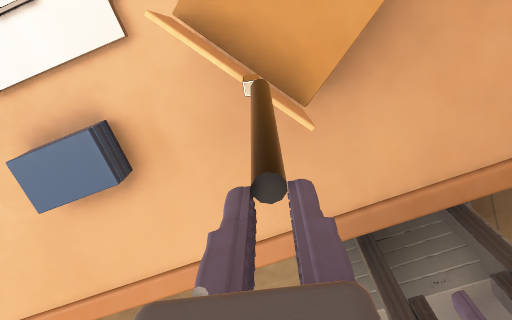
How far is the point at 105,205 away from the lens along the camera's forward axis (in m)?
0.619

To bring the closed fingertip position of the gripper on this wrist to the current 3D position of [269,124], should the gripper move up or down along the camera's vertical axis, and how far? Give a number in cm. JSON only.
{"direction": "up", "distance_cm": 3.8}

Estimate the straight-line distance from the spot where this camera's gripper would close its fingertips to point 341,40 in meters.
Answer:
0.288

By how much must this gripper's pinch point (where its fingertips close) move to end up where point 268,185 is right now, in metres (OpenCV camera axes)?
(-0.002, -0.007, -0.011)

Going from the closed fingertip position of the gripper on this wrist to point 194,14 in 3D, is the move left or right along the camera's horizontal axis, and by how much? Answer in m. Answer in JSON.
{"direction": "left", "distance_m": 0.073}

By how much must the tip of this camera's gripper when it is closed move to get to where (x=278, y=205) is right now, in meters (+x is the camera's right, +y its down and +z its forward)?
(0.030, 0.058, 0.445)

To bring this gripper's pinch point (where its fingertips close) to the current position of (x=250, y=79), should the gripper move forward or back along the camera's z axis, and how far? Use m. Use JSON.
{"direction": "forward", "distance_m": 0.134}

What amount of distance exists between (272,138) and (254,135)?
13 millimetres

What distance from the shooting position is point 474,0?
19.78 inches

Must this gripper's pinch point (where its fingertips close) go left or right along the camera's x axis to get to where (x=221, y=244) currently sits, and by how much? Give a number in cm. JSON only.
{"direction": "left", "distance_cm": 1.8}

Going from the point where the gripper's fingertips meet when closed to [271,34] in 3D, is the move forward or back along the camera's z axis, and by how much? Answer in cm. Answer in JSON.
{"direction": "forward", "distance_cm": 23.2}

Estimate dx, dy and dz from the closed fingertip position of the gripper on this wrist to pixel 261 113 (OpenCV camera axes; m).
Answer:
(-0.004, -0.046, 0.053)

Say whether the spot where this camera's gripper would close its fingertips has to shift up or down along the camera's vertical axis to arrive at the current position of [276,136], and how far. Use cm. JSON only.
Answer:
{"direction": "up", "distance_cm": 3.1}

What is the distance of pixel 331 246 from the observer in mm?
110

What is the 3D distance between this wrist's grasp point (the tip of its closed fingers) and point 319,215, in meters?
0.041

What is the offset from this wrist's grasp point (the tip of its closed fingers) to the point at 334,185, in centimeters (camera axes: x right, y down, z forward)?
(12.0, 2.3, 43.1)

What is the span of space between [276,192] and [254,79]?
16.4 cm

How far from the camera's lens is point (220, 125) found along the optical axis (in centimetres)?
56.8

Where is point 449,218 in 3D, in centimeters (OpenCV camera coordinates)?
(61.8, 18.7, 117.7)
